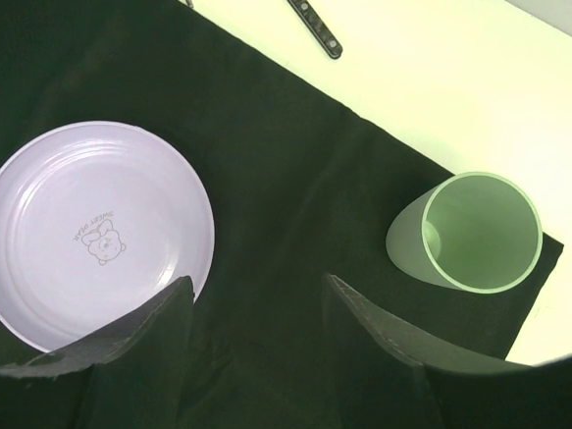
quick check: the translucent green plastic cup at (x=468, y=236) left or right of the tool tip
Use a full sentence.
To grasp the translucent green plastic cup at (x=468, y=236), the jaws have to slide right.
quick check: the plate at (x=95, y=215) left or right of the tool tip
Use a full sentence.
To grasp the plate at (x=95, y=215), the jaws have to slide left.
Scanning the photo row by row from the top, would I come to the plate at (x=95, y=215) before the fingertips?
Yes.
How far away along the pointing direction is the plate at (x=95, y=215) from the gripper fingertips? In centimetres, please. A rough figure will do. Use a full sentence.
Along the tool axis, the plate at (x=95, y=215) sits beyond the tool tip by 15 cm.
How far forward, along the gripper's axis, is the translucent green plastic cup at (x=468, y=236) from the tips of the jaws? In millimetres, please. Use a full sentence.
Depth-wise, along the approach, the translucent green plastic cup at (x=468, y=236) lies in front of the fingers by 118 mm.
